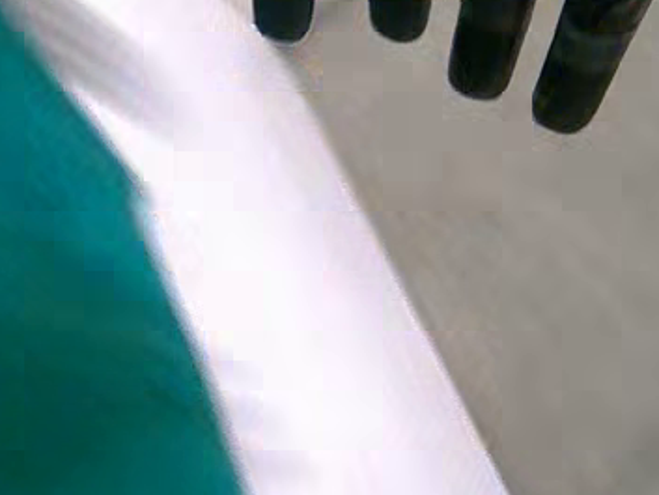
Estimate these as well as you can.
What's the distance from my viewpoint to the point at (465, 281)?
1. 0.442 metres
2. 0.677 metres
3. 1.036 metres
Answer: 2
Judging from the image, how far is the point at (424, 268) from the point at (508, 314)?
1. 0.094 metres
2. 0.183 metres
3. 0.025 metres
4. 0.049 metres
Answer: 1
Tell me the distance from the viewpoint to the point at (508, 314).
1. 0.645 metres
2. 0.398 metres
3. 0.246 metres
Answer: 1
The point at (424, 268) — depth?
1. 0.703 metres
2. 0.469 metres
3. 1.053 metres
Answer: 1
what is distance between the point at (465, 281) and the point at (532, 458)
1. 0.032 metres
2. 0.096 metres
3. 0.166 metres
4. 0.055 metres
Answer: 3
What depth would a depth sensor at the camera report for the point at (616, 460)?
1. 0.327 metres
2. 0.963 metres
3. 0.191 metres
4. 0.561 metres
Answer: 4
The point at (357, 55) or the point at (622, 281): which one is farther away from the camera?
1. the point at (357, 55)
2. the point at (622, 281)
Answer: 1
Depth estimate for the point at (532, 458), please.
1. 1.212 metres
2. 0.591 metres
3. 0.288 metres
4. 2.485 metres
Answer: 2
